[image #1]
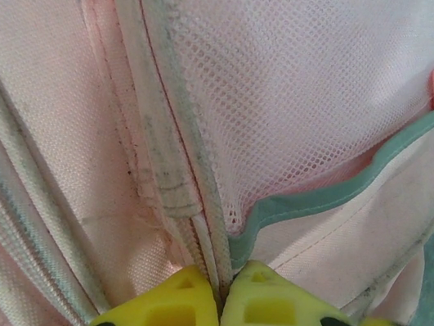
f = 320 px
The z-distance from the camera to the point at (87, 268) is 92 millimetres.
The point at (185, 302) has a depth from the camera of 71 millimetres.
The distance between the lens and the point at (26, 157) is 81 millimetres.
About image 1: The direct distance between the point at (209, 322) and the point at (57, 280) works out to 49 millimetres.
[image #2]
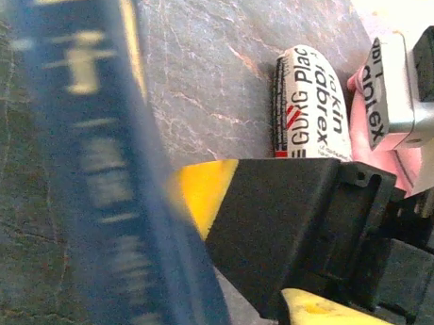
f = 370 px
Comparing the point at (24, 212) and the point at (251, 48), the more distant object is the point at (251, 48).
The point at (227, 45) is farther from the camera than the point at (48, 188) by 109 millimetres.
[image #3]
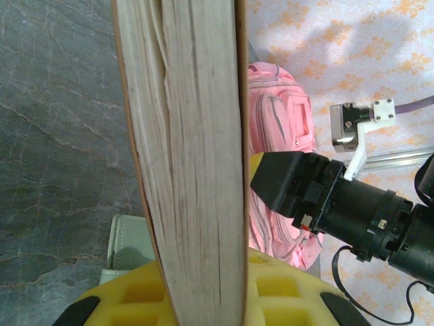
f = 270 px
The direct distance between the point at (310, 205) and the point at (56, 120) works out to 213 millimetres.
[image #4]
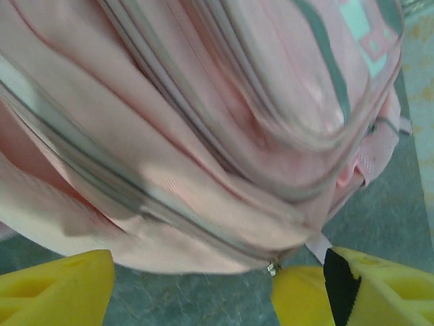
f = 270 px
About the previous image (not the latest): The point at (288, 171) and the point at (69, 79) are 195 millimetres apart.
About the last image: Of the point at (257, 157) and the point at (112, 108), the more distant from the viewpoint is the point at (257, 157).
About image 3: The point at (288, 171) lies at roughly 237 millimetres from the camera.
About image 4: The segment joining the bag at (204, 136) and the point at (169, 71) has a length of 32 millimetres.
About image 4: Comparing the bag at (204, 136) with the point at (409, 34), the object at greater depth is the point at (409, 34).
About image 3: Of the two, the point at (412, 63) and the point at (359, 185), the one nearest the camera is the point at (359, 185).
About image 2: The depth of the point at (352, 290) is 113 millimetres.
